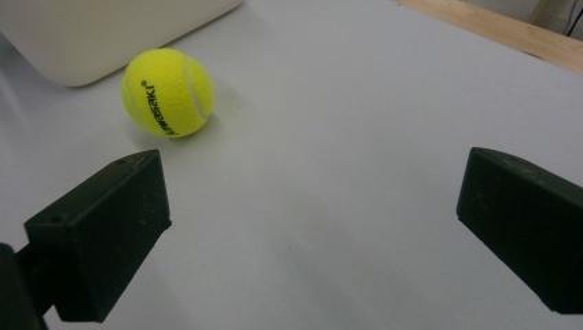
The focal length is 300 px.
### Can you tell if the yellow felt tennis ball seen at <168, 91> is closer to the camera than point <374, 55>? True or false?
true

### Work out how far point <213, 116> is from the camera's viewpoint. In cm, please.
26.5 centimeters

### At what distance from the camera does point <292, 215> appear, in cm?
20.4 centimeters

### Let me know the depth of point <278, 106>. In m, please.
0.268 meters

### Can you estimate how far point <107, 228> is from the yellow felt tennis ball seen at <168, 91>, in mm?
160 millimeters

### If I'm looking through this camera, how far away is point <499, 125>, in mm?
242 millimeters

